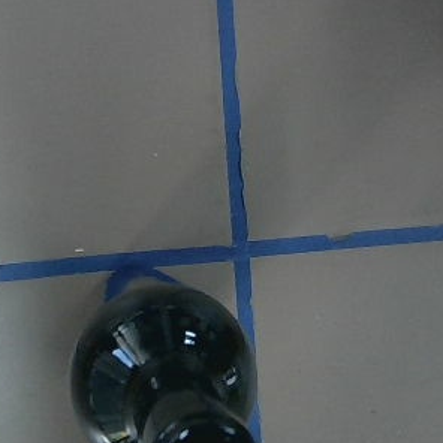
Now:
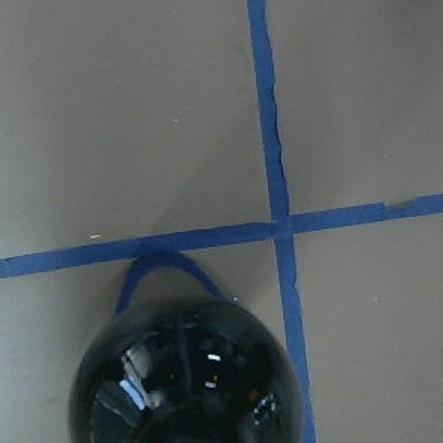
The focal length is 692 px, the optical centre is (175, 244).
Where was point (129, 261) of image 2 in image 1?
[108, 273]
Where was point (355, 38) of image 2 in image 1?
[308, 96]
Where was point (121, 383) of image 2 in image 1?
[114, 352]
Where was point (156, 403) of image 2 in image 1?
[142, 361]
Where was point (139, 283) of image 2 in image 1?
[115, 293]
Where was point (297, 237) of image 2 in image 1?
[252, 260]
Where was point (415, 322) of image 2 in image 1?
[350, 339]
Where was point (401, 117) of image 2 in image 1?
[344, 164]
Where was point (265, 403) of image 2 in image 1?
[229, 374]
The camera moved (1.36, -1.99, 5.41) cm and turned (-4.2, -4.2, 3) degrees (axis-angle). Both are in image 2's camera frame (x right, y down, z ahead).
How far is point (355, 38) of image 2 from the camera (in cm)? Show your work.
In image 1: (308, 96)
Lens distortion: small
Without the rotation = (308, 96) rotated by (4.2, 4.2, -3) degrees = (355, 31)
Shift in y = 31 - 38 = -7 px, too small to triangulate
Estimated depth ≈ 35.0 cm
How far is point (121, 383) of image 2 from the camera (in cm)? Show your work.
In image 1: (114, 352)
Lens distortion: small
Without the rotation = (114, 352) rotated by (4.2, 4.2, -3) degrees = (170, 302)
Shift in y = 302 - 383 = -81 px
Pixels from centre = 302 - 244 = 58 px
Depth = (focal length * move down - pixels from centre * move ahead) / shift = (692 * (-1.99) - 58 * 5.41) / (-81) = (-1377.08 - 313.78) / (-81) = -1690.86 / (-81) = 20.9 cm
